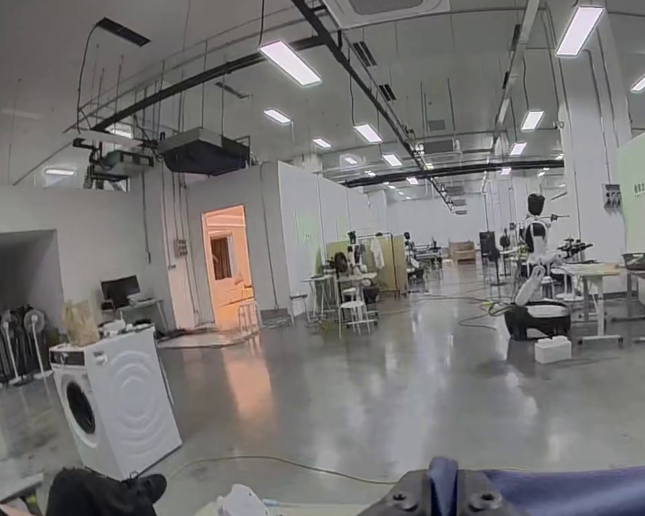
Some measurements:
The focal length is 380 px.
Is the surface at (x=509, y=376) out past 1.9 m from the camera?
Yes
camera to the surface at (x=636, y=85) distance pls
(in metres)
4.84 m
Depth reading at the surface at (x=318, y=158), in metres?
7.82 m
How far off is the surface at (x=305, y=95) from whoever took this picture, in metres?
6.85 m
How far back from the lens is the surface at (x=123, y=421), in metres?
2.08 m
